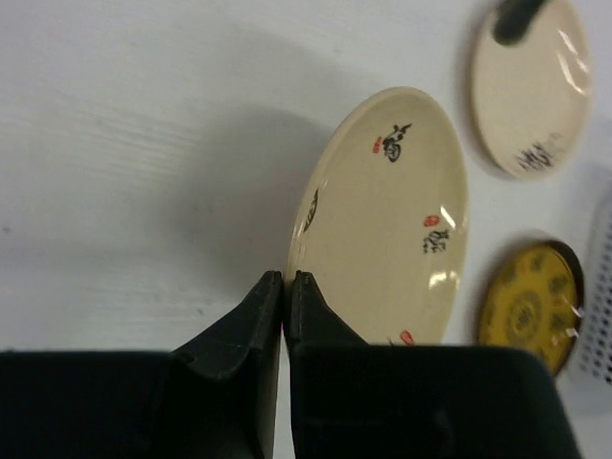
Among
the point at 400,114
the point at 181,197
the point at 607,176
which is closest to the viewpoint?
the point at 400,114

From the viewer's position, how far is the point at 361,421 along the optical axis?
0.030 meters

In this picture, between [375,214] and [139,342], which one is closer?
[375,214]

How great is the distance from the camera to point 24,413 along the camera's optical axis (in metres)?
0.031

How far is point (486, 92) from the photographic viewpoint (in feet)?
1.171

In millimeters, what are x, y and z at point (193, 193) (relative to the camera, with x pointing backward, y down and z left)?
(-236, -20, 64)

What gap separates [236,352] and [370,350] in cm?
4.9

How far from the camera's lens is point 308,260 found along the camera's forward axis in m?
0.158

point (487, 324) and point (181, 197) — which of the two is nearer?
point (181, 197)

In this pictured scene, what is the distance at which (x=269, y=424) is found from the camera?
0.116m

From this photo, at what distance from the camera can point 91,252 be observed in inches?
8.30

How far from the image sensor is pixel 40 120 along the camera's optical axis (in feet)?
0.640

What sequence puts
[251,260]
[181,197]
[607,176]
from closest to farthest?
[181,197], [251,260], [607,176]

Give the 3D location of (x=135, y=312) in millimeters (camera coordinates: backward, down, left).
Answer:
(-224, 45, 93)

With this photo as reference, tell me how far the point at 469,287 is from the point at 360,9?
24.5 cm

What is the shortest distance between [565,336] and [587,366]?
0.109ft

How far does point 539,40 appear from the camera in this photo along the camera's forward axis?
38.9cm

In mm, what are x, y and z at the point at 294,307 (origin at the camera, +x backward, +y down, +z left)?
(-105, 20, 3)

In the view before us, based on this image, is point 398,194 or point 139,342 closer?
point 398,194

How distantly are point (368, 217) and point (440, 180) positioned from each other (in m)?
0.054

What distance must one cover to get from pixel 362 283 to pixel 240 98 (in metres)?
0.134

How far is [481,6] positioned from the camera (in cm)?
34.9

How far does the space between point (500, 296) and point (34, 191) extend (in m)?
0.374
